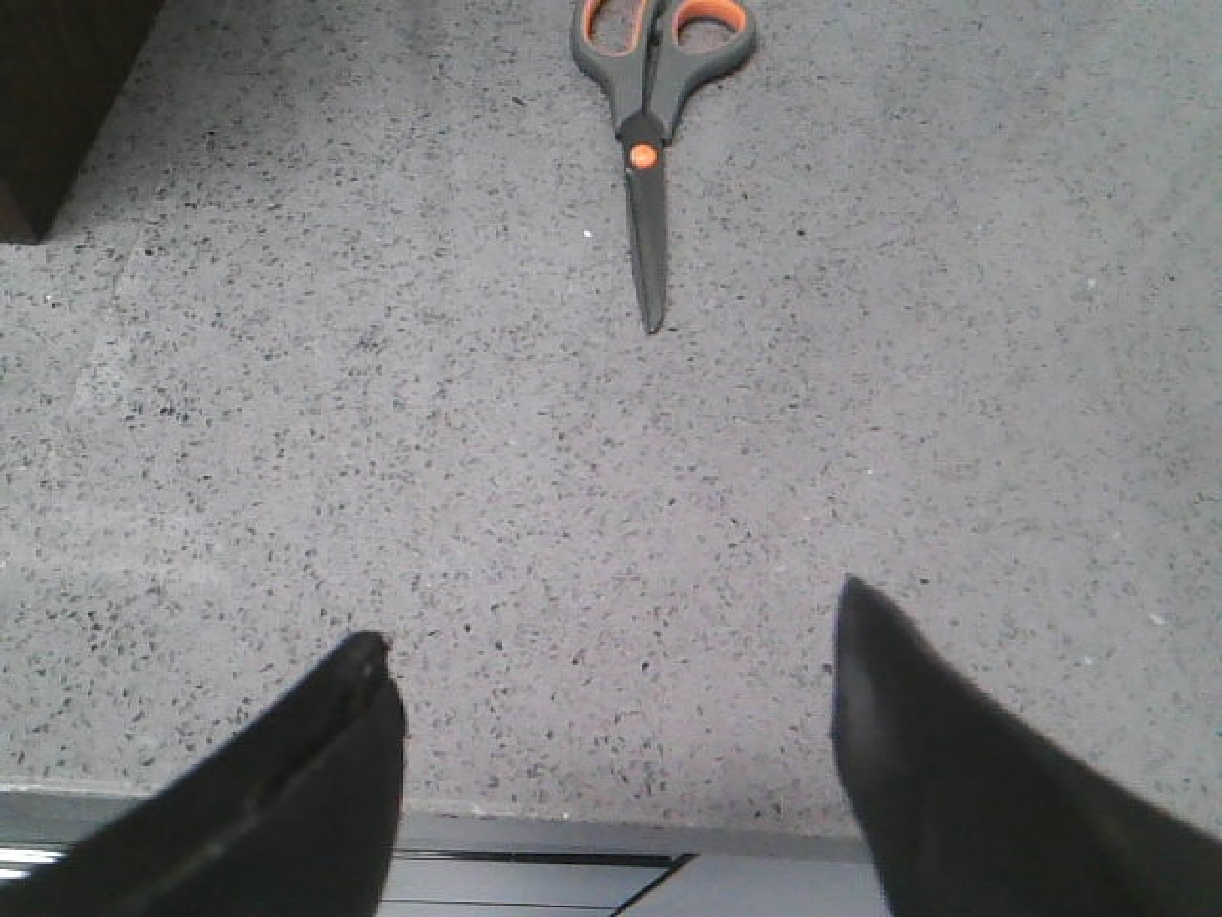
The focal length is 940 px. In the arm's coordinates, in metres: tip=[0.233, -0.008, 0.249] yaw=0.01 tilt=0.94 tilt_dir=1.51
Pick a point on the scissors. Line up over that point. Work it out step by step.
Scissors: pixel (646, 77)
Where the gripper would land: (574, 881)
Offset right in the image ≈ 0.025 m
Offset up in the image ≈ 0.302 m
Image right, in the arm's axes = (cos(yaw), sin(yaw)) = (cos(0.01), sin(0.01)) = (1.000, 0.010)
Image up, in the arm's axes = (-sin(yaw), cos(yaw)) = (-0.010, 1.000)
Move = offset right × image right + offset up × image up = 0.025 × (1.000, 0.010) + 0.302 × (-0.010, 1.000) = (0.022, 0.302) m
New position = tip + move = (0.233, -0.008) + (0.022, 0.302) = (0.255, 0.294) m
Length of the move = √(0.022² + 0.302²) = 0.303 m
Lined up before moving (within 0.02 m)? 0.303 ≥ 0.02, so no
